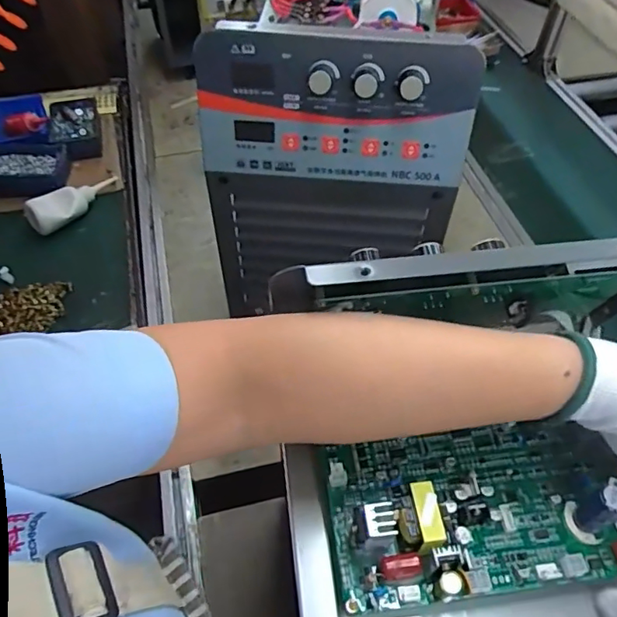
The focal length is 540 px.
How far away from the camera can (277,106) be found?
505mm

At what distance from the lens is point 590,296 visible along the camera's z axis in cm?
35.3

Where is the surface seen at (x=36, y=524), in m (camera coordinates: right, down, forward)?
(-0.124, 0.098, 0.244)

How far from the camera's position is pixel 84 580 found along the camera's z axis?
24.3 centimetres

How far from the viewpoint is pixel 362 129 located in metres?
0.509

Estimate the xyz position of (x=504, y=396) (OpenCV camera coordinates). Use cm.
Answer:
(10.3, 4.6, 28.2)

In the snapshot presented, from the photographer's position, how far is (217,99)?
50.4cm

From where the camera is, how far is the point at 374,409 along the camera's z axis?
289 millimetres

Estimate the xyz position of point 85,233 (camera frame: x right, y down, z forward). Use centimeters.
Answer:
(-40.3, -13.5, 96.6)

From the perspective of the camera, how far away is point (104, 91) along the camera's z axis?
128.5 cm

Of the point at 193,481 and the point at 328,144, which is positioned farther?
the point at 193,481

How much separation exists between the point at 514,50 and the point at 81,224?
3.861 feet

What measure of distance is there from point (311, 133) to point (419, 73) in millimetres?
112

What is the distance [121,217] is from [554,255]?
2.776 feet

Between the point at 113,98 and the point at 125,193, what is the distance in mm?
385

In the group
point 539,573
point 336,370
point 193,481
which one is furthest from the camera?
point 193,481

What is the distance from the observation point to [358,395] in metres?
0.283

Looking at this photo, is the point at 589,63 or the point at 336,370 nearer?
the point at 336,370

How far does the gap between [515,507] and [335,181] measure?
1.137 feet

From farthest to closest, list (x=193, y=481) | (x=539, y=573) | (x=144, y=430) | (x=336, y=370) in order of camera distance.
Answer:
(x=193, y=481), (x=539, y=573), (x=336, y=370), (x=144, y=430)

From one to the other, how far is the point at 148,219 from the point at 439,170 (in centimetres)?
67.5

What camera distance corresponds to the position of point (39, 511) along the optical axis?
0.236 metres

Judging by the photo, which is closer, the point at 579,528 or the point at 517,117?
the point at 579,528
